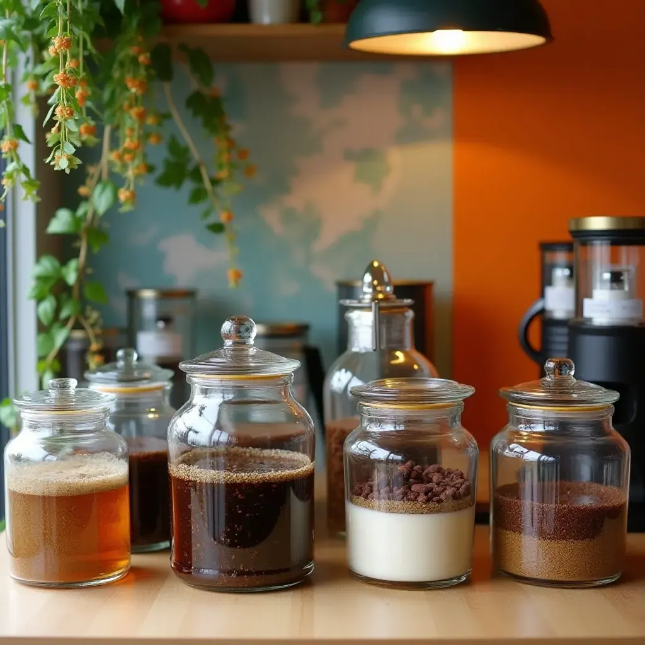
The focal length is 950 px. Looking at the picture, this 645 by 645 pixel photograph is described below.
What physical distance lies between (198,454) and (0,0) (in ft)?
2.46

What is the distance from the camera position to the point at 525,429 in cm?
111

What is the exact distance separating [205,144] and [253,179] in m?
0.12

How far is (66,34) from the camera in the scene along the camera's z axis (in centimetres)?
121

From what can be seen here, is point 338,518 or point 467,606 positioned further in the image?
point 338,518

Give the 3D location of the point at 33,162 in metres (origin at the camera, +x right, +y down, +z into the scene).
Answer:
(-0.54, -0.30, 1.78)

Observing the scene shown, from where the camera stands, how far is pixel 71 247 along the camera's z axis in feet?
6.42

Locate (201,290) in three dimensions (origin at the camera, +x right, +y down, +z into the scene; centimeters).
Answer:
(-25, -7, 196)

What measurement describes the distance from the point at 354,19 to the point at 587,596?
0.82 meters

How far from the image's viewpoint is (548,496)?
3.49ft

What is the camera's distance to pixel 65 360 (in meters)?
1.82

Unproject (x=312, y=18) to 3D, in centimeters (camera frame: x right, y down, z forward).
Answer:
(-2, -54, 168)

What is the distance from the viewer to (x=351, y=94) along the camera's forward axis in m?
1.92

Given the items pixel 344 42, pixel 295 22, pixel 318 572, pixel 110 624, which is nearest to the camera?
pixel 110 624

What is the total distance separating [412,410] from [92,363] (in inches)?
32.8

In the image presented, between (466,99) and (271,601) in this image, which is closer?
(271,601)

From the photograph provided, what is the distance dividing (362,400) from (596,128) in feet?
3.53

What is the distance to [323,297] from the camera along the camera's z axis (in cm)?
196

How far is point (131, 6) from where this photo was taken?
1598mm

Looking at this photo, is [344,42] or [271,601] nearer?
[271,601]

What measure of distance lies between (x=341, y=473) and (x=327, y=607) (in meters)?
0.31

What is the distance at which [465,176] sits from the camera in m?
1.93

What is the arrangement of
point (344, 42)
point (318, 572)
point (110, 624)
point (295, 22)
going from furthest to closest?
point (295, 22)
point (344, 42)
point (318, 572)
point (110, 624)
